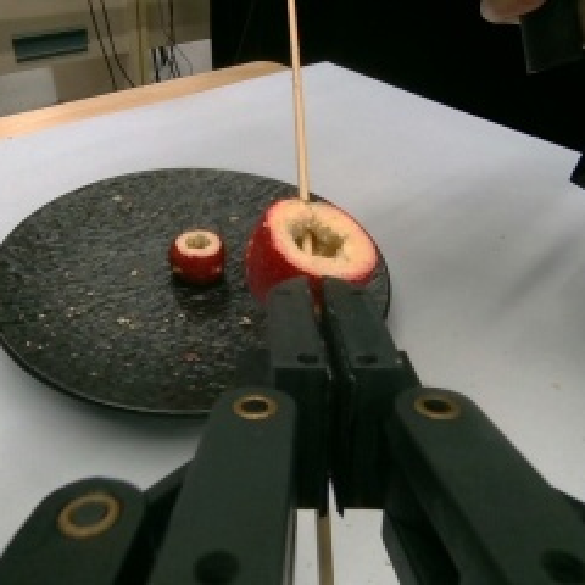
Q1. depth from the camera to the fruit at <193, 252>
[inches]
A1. The camera is 11.0 in from the fruit at <193, 252>.

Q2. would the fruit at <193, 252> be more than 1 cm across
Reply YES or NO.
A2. YES

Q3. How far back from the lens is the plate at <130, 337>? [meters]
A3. The depth is 0.252 m.

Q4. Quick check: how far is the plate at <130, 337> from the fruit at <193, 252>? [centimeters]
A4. 5.7 cm

